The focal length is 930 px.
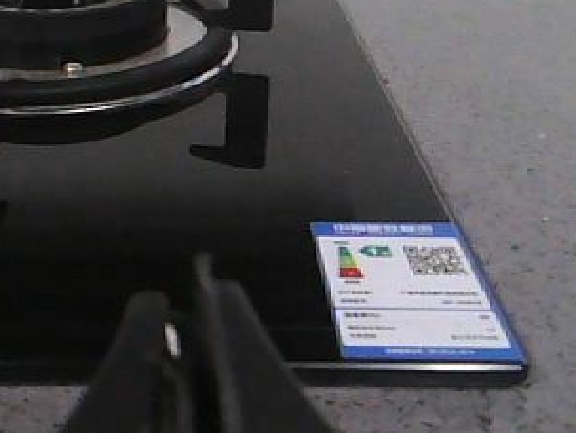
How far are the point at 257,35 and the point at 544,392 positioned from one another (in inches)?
10.25

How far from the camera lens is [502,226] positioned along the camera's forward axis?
322 mm

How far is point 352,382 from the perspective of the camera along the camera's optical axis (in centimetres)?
24.4

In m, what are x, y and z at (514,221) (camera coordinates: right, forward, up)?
(0.074, 0.325, -0.001)

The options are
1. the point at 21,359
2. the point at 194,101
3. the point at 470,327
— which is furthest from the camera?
the point at 194,101

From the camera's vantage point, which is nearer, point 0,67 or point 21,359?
point 21,359

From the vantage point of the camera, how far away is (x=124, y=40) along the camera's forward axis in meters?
0.396

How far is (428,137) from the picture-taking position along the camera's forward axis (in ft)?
1.245

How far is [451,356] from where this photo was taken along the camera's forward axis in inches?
9.78

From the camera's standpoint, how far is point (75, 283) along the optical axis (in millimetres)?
264

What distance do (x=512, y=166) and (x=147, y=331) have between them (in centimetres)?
28.6

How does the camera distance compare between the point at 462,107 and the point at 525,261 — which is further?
the point at 462,107

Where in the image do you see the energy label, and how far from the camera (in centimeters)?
(409, 287), 27.4 centimeters

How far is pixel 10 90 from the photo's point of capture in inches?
13.98

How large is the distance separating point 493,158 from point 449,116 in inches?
1.51

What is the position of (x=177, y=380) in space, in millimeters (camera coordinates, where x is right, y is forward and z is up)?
(-11, 93, -16)

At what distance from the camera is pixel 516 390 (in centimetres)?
25.0

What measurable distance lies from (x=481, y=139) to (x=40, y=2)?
19.8 centimetres
